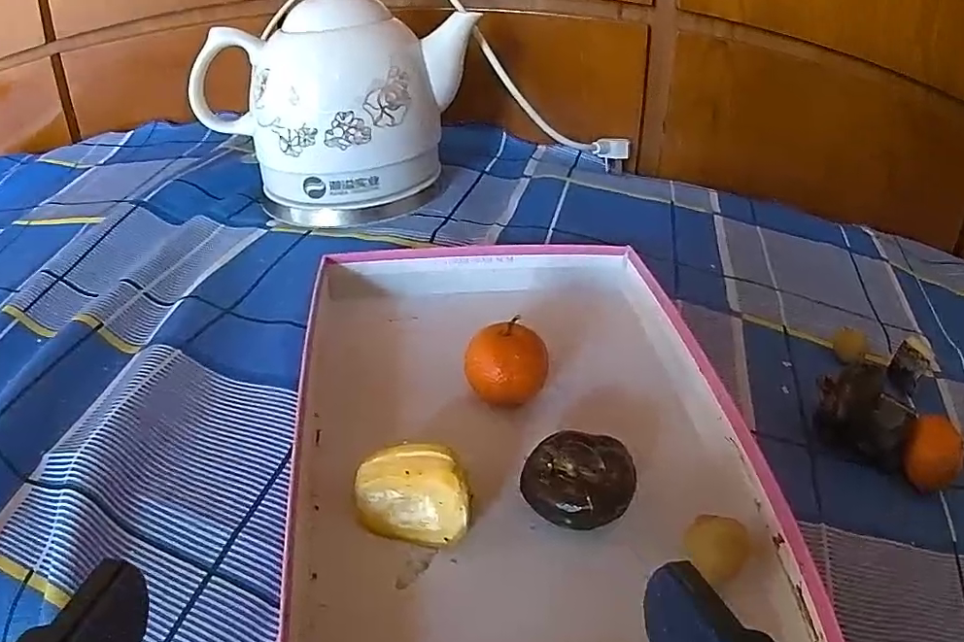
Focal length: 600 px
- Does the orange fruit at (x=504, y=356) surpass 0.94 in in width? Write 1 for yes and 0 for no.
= 1
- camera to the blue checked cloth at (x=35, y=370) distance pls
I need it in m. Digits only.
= 0.304
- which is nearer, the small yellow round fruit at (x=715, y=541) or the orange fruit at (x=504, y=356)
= small yellow round fruit
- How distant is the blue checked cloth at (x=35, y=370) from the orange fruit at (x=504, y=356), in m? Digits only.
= 0.262
